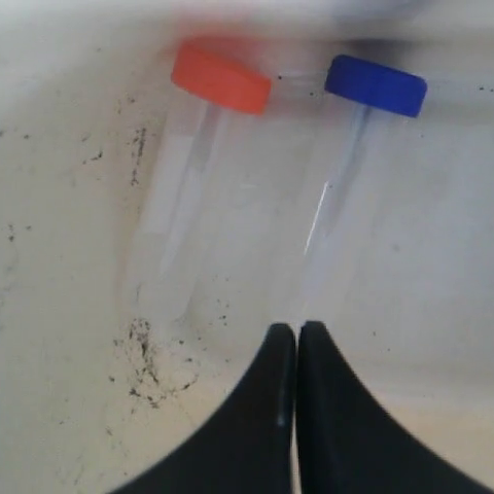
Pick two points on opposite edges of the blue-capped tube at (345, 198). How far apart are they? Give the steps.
Actual span ≈ 3.1 cm
Edge pixels: (301, 185), (377, 208)
Apparent span = √((377 - 301)² + (208 - 185)²) = 79 px
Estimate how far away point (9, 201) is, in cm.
14.1
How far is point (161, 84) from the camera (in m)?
0.191
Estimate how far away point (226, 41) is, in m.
0.182
